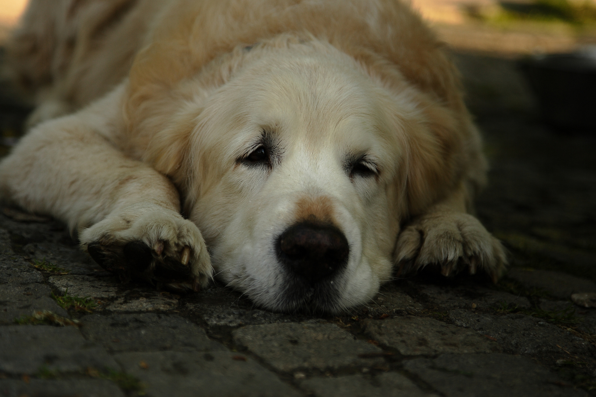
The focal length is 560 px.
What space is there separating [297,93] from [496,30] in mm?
13037

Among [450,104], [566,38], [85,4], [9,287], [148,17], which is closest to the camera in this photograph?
[9,287]

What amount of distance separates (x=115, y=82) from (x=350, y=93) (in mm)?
2350

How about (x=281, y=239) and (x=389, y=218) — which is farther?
(x=389, y=218)

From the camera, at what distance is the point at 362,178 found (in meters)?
2.83

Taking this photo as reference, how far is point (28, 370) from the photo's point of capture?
1.57 meters

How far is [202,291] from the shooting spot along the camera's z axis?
2406 millimetres

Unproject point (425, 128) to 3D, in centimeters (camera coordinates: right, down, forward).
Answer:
(74, -41, 328)

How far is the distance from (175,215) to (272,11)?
1492 mm

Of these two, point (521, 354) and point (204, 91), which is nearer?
point (521, 354)

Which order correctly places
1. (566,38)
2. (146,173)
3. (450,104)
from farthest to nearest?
(566,38)
(450,104)
(146,173)

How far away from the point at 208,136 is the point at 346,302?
1.17 metres

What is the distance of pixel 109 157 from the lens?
307 cm

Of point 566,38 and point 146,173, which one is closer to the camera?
point 146,173

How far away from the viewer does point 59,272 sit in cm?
236

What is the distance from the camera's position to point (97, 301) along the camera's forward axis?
2.11 meters

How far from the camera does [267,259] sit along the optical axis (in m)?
2.37

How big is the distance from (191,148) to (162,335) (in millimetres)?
1348

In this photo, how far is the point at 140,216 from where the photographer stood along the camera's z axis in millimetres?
2391

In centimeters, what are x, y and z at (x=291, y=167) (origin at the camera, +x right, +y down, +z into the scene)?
(-3, -14, 260)

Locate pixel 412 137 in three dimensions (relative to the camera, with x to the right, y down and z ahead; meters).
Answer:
(0.65, -0.35, 3.19)

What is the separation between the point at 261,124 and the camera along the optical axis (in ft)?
8.80

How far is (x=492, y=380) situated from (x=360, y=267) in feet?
2.67
